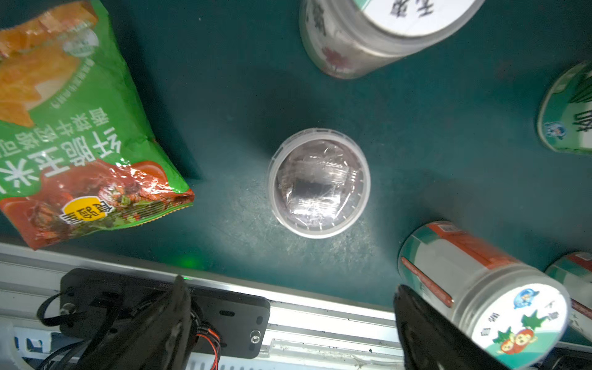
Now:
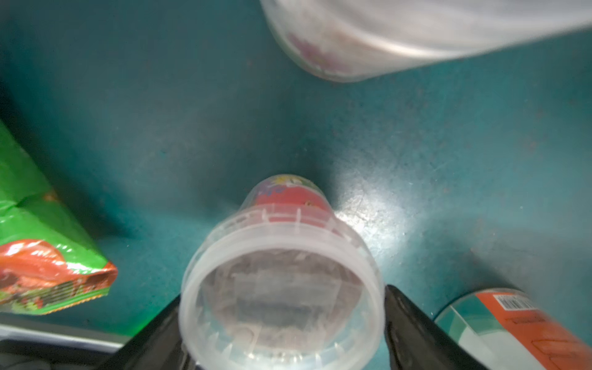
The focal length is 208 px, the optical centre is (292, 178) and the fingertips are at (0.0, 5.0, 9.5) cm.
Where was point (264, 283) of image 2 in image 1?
[310, 167]
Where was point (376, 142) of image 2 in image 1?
[362, 117]
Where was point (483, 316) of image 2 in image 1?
[431, 234]
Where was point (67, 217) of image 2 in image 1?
[166, 156]
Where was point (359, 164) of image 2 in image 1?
[352, 130]
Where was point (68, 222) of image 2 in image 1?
[168, 158]
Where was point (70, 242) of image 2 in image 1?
[171, 169]
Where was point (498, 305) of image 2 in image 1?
[440, 229]
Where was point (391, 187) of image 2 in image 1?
[371, 147]
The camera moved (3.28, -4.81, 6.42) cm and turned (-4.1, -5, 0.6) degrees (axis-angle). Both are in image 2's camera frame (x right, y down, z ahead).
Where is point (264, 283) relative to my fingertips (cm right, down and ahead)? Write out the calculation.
In image 1: (310, 167)
Lens distortion: small
Without the rotation = (310, 167) rotated by (4.1, 5, -0.6) degrees = (328, 151)
Disparity in y = 151 − 283 = -132 px
Pixels from centre = 151 − 178 = -27 px
Depth = (focal length × move down − pixels from centre × move ahead) / disparity = (208 × (-4.81) − (-27) × 6.42) / (-132) = (-1000.48 − (-173.34)) / (-132) = -827.14 / (-132) = 6.3 cm
Right of the camera ≈ -0.9 cm
Down from the camera ≈ 2.9 cm
Offset = (right, down, depth) − fingertips = (-0.9, 2.9, 6.3) − (0.0, 5.0, 9.5) = (-0.9, -2.1, -3.2) cm
Is that point where the fingertips would close? no
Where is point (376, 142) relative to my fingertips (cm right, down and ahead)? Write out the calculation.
In image 1: (362, 117)
Lens distortion: small
Without the rotation = (362, 117) rotated by (4.1, 5, -0.6) degrees = (384, 97)
Disparity in y = 97 − 142 = -45 px
Pixels from centre = 97 − 178 = -81 px
Depth = (focal length × move down − pixels from centre × move ahead) / disparity = (208 × (-4.81) − (-81) × 6.42) / (-45) = (-1000.48 − (-520.02)) / (-45) = -480.46 / (-45) = 10.7 cm
Right of the camera = (x − centre x) × depth / focal length = (376 − 292) × 10.7 / 208 = 4.3 cm
Down from the camera = (y − centre y) × depth / focal length = (142 − 178) × 10.7 / 208 = -1.9 cm
Offset = (right, down, depth) − fingertips = (4.3, -1.9, 10.7) − (0.0, 5.0, 9.5) = (4.3, -6.9, 1.2) cm
Is that point where the fingertips would close? no
